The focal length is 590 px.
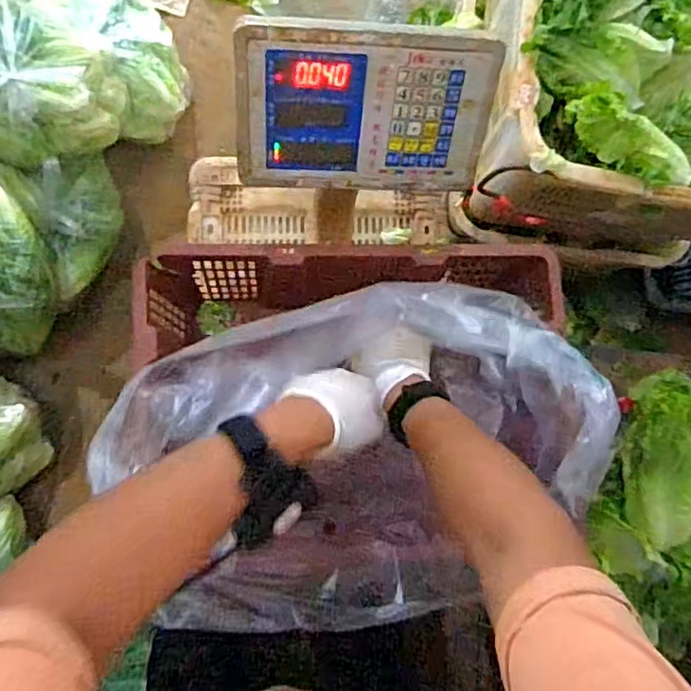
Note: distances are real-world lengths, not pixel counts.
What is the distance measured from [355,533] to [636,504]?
1.531 ft

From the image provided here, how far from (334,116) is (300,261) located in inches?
6.08

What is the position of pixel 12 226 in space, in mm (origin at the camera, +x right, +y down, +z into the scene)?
(-610, -218, 1076)

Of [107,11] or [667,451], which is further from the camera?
[107,11]

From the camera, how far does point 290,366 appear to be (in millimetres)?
586

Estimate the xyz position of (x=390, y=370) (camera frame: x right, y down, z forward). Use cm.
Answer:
(4.7, 2.6, 61.0)

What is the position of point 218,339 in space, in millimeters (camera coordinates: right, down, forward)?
(-111, -5, 510)

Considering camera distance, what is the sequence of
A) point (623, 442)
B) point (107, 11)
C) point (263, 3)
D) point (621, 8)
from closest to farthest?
point (621, 8)
point (623, 442)
point (107, 11)
point (263, 3)

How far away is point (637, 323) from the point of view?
1449 mm

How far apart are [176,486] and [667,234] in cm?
96.9

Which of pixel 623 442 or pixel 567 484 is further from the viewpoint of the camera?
pixel 623 442

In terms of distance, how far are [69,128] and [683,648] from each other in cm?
138.0

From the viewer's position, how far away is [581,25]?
73.1cm

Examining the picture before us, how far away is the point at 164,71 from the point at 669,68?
0.95 metres

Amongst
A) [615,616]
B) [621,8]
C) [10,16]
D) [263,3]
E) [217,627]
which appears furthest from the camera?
[263,3]

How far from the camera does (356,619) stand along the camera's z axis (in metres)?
0.50

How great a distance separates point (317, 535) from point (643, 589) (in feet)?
1.80

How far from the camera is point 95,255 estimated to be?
48.22 inches

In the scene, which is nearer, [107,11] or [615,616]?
[615,616]

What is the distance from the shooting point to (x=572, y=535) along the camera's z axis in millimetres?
409

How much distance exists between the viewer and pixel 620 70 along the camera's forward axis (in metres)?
0.75

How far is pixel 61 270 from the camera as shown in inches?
47.27

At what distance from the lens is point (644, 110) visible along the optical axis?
781mm
